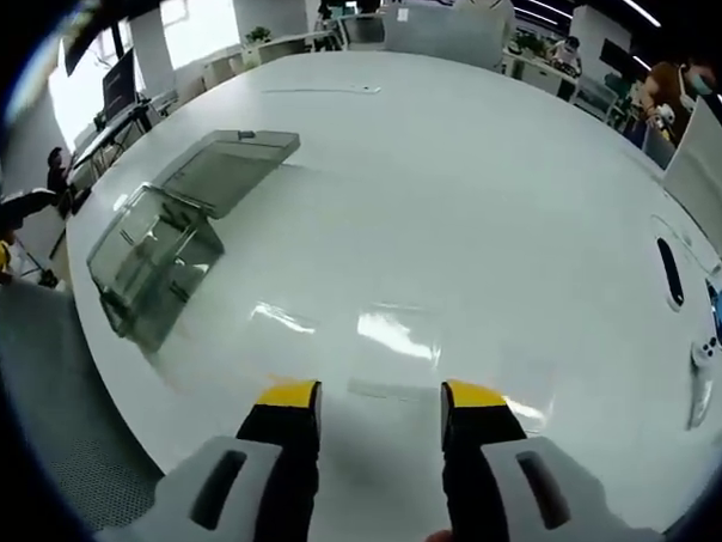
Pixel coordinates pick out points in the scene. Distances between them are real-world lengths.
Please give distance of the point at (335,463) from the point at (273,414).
7.1 cm.
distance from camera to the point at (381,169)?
24.1 cm.
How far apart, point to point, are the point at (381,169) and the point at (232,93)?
62.7 cm.
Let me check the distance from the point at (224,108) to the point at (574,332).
72.0 cm.
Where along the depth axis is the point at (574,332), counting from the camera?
13.7 cm.
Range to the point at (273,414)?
7.4 cm.
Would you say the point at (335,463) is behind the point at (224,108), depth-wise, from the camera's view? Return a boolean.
False
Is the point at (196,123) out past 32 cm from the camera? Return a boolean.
True
